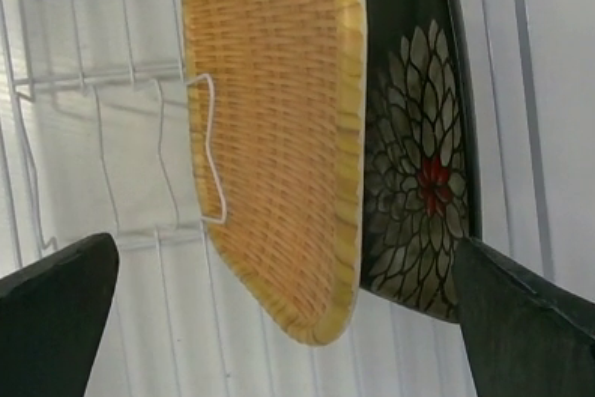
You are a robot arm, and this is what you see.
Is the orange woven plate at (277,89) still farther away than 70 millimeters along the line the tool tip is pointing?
Yes
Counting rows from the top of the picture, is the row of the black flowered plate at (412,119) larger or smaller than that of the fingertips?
The row number is smaller for the black flowered plate at (412,119).
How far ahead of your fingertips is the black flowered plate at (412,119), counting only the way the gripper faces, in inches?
4 inches more.
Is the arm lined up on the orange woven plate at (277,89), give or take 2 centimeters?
No
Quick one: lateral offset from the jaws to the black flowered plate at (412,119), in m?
It's 0.05 meters to the right.
